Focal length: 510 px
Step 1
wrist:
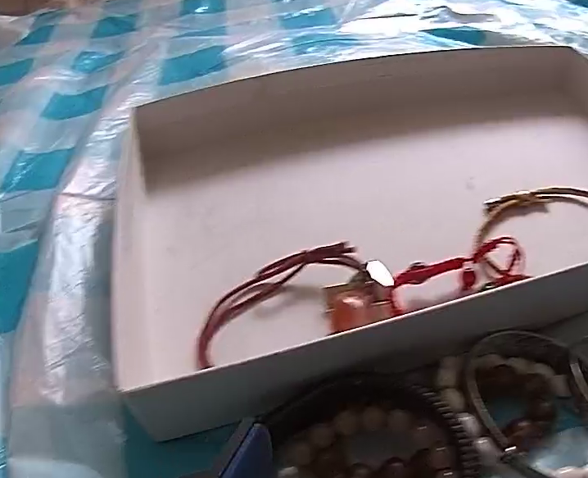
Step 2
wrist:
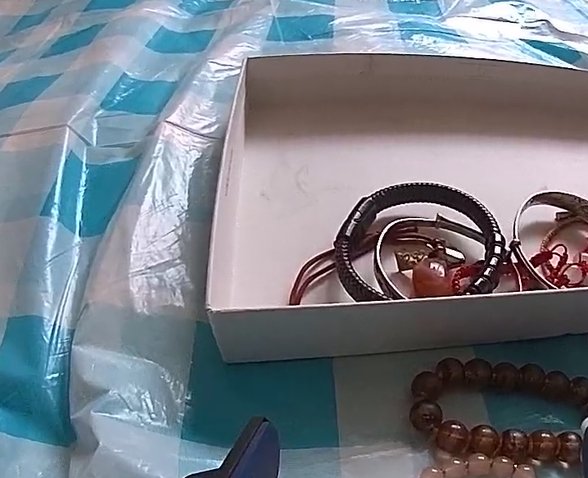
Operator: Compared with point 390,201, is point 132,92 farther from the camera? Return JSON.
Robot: {"answer": true}
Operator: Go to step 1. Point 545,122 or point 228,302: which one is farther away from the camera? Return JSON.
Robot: {"answer": "point 545,122"}
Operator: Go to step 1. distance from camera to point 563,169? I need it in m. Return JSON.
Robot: {"answer_m": 0.253}
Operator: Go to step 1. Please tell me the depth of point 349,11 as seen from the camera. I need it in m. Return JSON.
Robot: {"answer_m": 0.503}
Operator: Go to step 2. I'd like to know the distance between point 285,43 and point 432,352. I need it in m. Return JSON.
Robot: {"answer_m": 0.301}
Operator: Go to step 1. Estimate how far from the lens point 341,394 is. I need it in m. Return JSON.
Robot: {"answer_m": 0.154}
